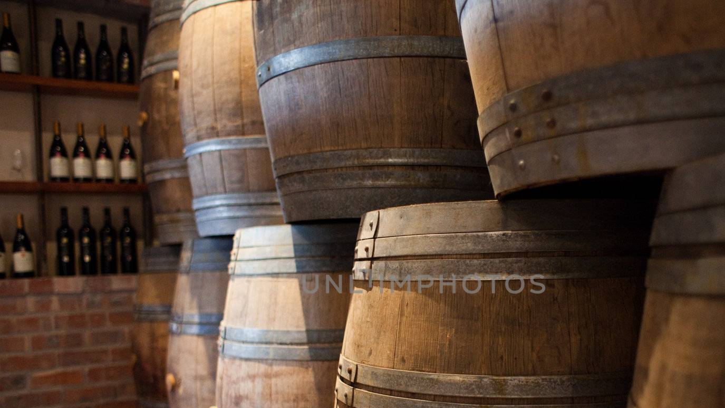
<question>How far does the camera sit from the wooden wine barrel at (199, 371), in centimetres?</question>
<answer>The distance between the lens and the wooden wine barrel at (199, 371) is 301.7 centimetres.</answer>
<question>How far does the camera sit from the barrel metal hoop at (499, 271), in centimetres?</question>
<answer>The distance between the lens and the barrel metal hoop at (499, 271) is 164.3 centimetres.</answer>
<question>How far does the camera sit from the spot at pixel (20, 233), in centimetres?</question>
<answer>The distance between the lens and the spot at pixel (20, 233) is 406.3 centimetres.</answer>
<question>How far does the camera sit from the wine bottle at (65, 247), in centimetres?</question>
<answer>The distance between the lens and the wine bottle at (65, 247) is 418.7 centimetres.</answer>
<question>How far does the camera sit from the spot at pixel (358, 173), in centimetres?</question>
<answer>The distance between the lens and the spot at pixel (358, 173) is 206.1 centimetres.</answer>
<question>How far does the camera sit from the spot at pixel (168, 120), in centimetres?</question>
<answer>The distance between the lens and the spot at pixel (168, 120) is 329.5 centimetres.</answer>
